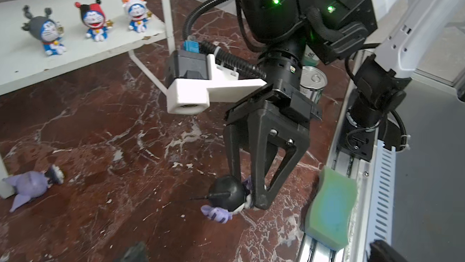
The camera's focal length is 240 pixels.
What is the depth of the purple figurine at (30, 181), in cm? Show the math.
Physical size ≈ 3.7 cm
Edge pixels: (25, 172), (38, 196)
Size in the image = √((38 − 25)² + (196 − 172)²) = 27 px
Distance = focal length × physical size / size in the image = 240 × 3.7 / 27 = 32.9 cm
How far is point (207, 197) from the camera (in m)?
0.21
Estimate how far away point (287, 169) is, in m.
0.23
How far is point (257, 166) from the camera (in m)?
0.21
